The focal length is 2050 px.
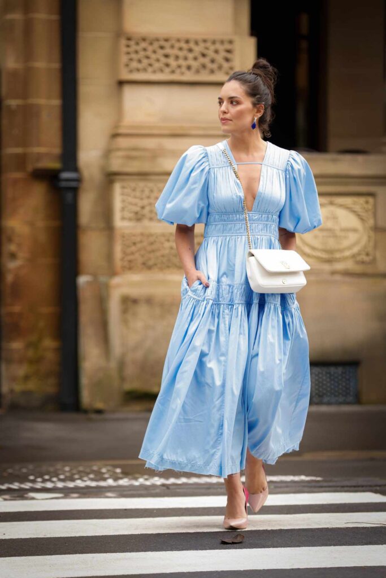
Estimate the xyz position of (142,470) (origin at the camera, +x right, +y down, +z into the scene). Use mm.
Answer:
(-311, 1123, 12643)

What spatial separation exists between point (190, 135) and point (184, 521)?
7.87m

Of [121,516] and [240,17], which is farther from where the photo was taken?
[240,17]

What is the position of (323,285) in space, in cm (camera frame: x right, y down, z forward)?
(112, -3, 1758)

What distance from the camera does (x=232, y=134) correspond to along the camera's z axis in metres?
9.36

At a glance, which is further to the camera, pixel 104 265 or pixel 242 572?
pixel 104 265

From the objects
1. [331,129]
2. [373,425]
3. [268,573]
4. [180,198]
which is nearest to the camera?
[268,573]

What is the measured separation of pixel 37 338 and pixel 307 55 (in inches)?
172

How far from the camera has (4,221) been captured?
58.2 ft

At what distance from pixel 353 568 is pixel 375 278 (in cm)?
1000

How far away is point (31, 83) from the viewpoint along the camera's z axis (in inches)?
683

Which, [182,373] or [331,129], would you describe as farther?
[331,129]

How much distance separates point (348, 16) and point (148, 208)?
139 inches

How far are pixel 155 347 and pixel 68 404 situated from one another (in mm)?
917

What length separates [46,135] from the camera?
17.4m

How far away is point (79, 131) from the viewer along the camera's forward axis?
1739 cm

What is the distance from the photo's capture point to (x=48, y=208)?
57.8 feet

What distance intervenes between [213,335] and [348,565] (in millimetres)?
1463

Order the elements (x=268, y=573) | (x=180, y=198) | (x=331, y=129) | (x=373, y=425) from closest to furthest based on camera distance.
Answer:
(x=268, y=573)
(x=180, y=198)
(x=373, y=425)
(x=331, y=129)

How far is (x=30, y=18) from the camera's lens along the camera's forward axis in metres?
17.3

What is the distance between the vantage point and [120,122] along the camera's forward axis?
1731 centimetres

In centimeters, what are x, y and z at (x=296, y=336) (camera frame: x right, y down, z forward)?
(47, 22, 939)

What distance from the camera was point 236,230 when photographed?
30.5 feet
